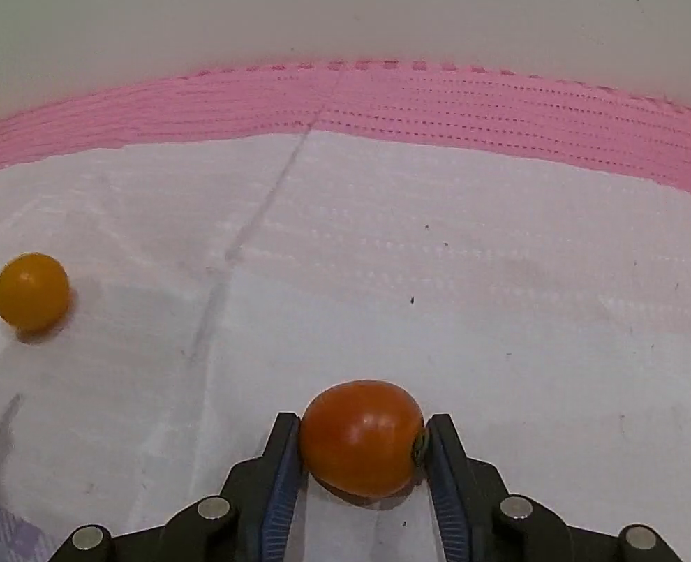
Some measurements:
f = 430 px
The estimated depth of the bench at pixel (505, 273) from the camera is 17.1 cm.
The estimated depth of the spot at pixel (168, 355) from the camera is 14.9 cm.
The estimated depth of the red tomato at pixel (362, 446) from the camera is 10.0 cm.
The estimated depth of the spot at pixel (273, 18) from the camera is 34.1 cm.
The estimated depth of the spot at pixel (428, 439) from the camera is 10.7 cm.
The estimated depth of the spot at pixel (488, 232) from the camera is 18.9 cm.
